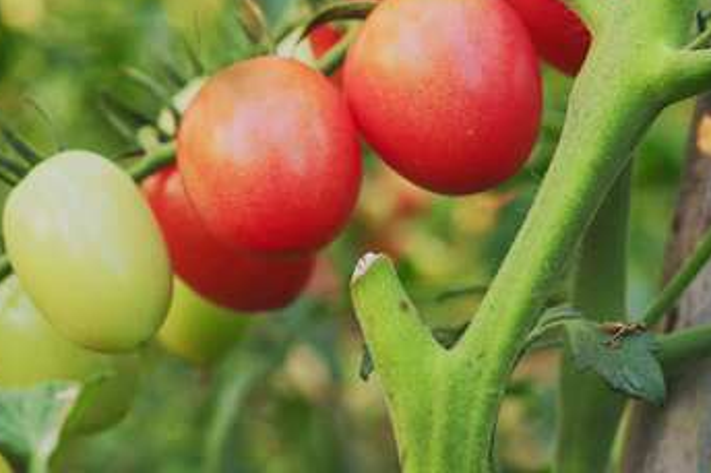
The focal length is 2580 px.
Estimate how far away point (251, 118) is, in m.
0.609
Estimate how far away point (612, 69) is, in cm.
53.9
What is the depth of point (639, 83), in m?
0.534
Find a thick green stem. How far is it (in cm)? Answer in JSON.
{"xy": [548, 240], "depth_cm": 53.0}
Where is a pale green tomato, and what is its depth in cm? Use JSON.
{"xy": [89, 250], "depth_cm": 60.0}
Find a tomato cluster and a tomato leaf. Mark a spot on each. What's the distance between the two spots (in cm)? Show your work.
Tomato cluster: at (290, 147), depth ~ 60.4 cm
Tomato leaf: at (619, 358), depth ~ 56.0 cm
Offset across the image ~ 8.5 cm
Depth offset = 60.4 - 56.0 = 4.4 cm
Distance = sqrt(offset across the image**2 + depth offset**2) = sqrt(8.5**2 + 4.4**2) = 9.6 cm
